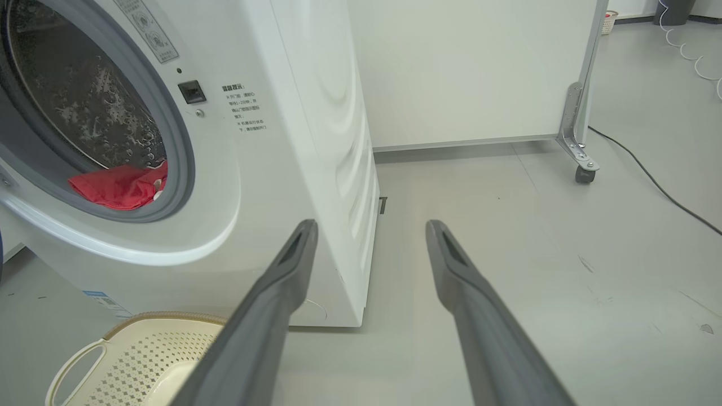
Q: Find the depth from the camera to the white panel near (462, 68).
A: 70.7 cm.
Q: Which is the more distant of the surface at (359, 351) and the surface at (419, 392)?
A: The surface at (359, 351).
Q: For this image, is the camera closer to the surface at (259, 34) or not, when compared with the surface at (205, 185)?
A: Yes.
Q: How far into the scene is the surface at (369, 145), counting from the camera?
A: 67.5 cm.
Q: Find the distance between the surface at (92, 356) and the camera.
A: 40.0 cm.
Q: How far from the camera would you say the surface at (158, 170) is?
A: 44.2 cm.
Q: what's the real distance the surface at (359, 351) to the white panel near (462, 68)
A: 69.8 cm.
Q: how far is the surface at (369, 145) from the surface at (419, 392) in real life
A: 50.4 cm.
